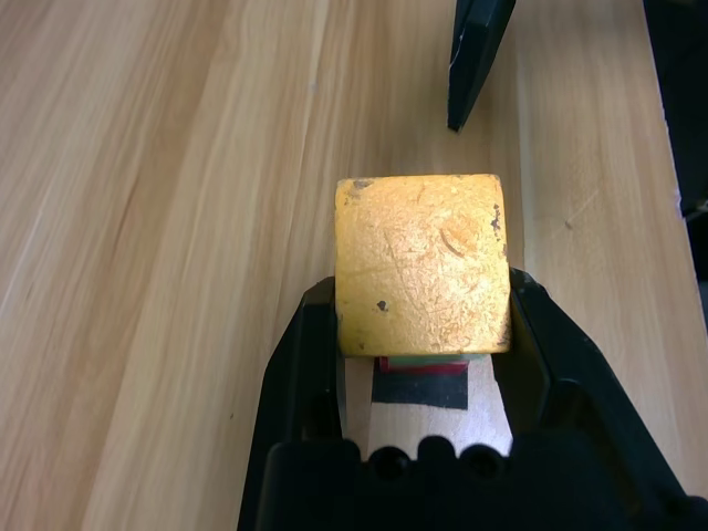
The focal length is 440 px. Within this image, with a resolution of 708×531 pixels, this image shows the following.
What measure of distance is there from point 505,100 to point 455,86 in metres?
0.168

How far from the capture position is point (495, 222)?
0.102 metres

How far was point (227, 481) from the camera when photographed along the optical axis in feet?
0.708

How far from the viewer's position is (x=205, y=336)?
0.803ft

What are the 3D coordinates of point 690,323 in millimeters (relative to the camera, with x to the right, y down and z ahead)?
(179, 30, 230)

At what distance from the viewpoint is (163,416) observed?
9.03 inches

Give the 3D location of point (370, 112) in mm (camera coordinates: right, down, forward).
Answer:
(11, -105, 295)

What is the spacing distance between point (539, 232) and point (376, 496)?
9.09 inches

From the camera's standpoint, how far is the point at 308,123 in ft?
0.968

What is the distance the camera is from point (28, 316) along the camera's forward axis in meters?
0.253

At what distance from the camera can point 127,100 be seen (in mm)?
310

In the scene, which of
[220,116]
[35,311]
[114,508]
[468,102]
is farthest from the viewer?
[220,116]

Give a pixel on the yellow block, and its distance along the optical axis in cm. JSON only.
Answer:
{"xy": [420, 264], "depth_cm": 10.2}

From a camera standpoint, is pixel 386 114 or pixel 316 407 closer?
pixel 316 407

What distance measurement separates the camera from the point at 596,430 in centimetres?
7.2

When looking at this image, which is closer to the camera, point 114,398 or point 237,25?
point 114,398

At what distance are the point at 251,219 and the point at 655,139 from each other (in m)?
0.258

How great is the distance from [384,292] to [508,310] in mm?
28
